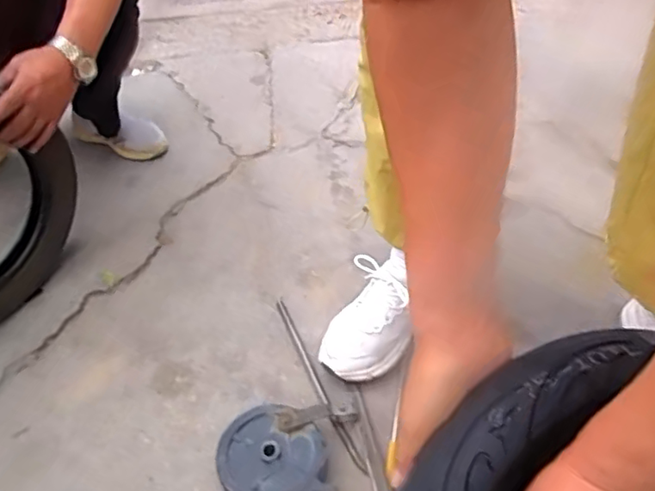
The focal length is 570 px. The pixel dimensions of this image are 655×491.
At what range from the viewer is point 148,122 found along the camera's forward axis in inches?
48.74

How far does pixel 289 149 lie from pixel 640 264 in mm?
721

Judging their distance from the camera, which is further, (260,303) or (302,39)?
(302,39)

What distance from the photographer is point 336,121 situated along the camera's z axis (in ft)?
4.067

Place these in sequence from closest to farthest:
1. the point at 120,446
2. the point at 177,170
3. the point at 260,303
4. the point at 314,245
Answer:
the point at 120,446, the point at 260,303, the point at 314,245, the point at 177,170

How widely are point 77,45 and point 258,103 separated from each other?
23.55 inches

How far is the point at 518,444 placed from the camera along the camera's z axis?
365 mm

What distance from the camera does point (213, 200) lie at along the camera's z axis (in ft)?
3.514

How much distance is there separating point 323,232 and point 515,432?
2.147 feet

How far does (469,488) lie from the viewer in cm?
36.0

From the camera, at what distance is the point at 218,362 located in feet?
2.677

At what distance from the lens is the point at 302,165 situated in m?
1.140

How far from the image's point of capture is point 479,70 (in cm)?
35.4

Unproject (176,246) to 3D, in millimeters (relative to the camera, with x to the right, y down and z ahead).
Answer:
(-267, 0, 991)

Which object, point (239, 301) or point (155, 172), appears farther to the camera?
point (155, 172)

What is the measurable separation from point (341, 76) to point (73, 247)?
74.0 cm

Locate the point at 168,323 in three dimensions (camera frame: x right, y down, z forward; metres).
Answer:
(-0.243, 0.118, 0.862)

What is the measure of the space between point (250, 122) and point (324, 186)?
299 mm

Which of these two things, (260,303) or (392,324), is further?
(260,303)

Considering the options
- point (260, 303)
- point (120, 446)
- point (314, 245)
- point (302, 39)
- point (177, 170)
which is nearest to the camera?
point (120, 446)

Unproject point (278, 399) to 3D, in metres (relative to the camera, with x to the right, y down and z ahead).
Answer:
(-0.068, 0.206, 0.775)

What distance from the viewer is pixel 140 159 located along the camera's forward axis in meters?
1.189

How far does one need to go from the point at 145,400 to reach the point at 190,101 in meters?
0.820
